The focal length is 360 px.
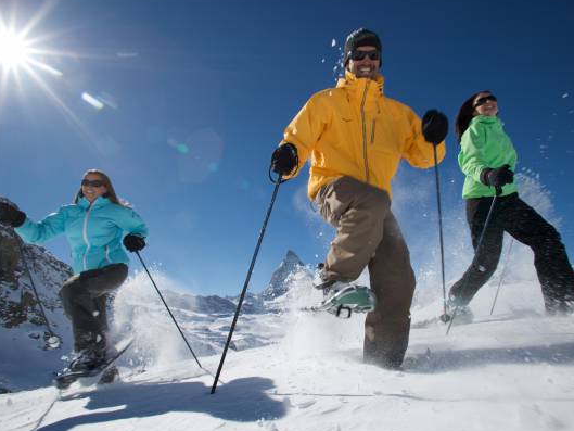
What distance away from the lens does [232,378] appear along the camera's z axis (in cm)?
270

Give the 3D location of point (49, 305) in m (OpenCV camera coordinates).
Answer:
(-49.05, 18.67, 77.46)

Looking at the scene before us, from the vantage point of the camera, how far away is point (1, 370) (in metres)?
55.0

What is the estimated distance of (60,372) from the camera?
3.38m

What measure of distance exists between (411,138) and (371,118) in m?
0.55

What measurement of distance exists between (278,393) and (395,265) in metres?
1.31

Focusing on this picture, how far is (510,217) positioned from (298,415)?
10.7 feet

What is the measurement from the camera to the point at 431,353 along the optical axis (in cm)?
270

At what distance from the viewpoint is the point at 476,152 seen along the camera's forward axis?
374 centimetres

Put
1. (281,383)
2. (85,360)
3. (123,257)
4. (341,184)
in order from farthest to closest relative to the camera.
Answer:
(123,257) → (85,360) → (341,184) → (281,383)

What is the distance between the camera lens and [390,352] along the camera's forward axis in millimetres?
2548

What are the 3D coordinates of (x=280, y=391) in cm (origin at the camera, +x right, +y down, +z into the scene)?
(-3, 99, 204)

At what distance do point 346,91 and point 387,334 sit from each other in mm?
2018

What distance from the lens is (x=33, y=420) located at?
241 centimetres

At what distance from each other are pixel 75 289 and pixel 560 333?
4414 millimetres

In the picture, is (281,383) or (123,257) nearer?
(281,383)

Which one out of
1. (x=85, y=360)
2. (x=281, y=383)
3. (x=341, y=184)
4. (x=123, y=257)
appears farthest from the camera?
(x=123, y=257)

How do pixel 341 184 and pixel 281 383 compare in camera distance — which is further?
pixel 341 184

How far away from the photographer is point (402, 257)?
9.12 ft

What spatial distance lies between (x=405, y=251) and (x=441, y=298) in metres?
4.28

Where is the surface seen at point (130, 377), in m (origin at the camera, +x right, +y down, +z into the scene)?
(-1.92, 2.00, 4.55)

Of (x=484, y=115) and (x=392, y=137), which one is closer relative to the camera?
(x=392, y=137)

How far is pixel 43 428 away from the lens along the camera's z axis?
2.18 m
